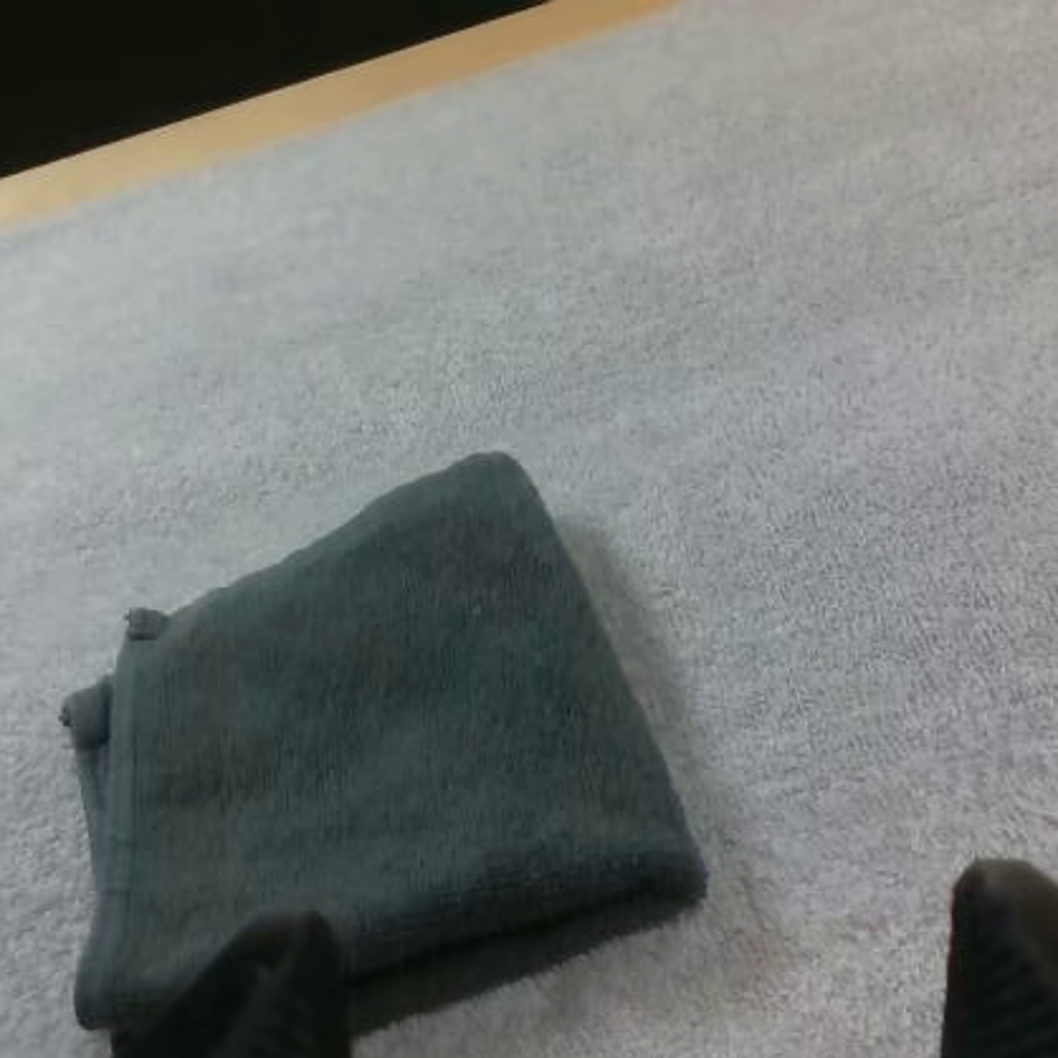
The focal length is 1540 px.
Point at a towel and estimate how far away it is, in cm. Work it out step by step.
Location: (388, 735)
Edge pixels: (96, 892), (616, 666)
Apparent size = √((616 − 96)² + (892 − 666)²) = 567 px
Physical size ≈ 15.4 cm
Distance = focal length × physical size / apparent size = 1540 × 15.4 / 567 = 41.8 cm
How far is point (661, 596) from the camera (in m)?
0.468
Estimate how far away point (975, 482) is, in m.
0.463
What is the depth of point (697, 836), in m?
0.405
